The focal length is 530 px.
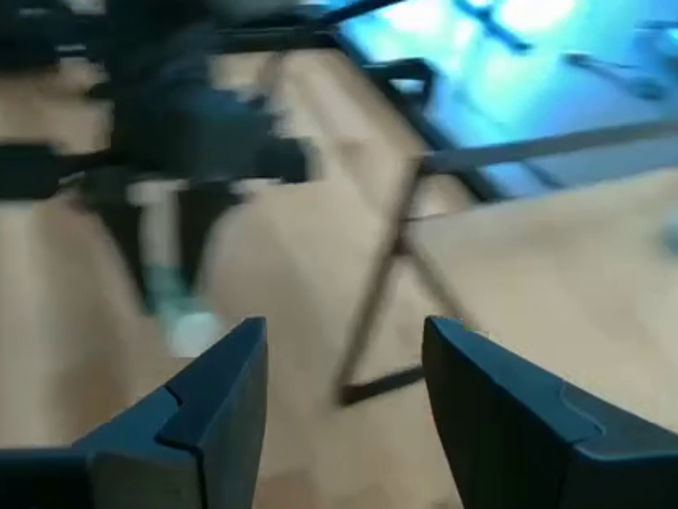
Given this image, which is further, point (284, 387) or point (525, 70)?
point (525, 70)

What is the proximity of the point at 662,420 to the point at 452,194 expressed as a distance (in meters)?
0.331

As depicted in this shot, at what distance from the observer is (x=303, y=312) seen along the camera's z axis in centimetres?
36.7

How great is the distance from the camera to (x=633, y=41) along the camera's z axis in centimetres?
312.8

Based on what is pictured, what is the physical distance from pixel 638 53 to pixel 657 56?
0.363 feet

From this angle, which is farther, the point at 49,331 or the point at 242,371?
the point at 49,331

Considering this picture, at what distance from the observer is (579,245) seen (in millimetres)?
239

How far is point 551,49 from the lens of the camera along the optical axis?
2.883 metres

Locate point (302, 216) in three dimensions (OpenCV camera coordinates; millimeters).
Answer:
(-31, -32, 436)

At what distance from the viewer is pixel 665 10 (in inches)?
140.07

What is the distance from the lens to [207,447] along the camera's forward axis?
6.0 cm

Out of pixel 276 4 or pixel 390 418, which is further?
pixel 390 418

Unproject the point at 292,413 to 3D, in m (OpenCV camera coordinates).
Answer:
(-0.028, 0.094, 0.313)

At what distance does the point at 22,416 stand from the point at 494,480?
0.942 feet

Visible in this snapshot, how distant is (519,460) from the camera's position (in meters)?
0.071

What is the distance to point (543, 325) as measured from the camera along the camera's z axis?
0.659 ft

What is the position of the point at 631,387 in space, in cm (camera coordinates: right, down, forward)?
(10.1, 4.6, 18.9)

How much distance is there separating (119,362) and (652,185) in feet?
1.034

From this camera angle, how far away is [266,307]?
364 millimetres

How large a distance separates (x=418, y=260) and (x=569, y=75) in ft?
9.459

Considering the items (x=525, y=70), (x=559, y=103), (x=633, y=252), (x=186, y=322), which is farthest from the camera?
(x=525, y=70)

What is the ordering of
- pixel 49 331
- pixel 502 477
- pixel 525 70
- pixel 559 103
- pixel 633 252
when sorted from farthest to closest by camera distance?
1. pixel 525 70
2. pixel 559 103
3. pixel 49 331
4. pixel 633 252
5. pixel 502 477

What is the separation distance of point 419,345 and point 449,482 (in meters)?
0.093
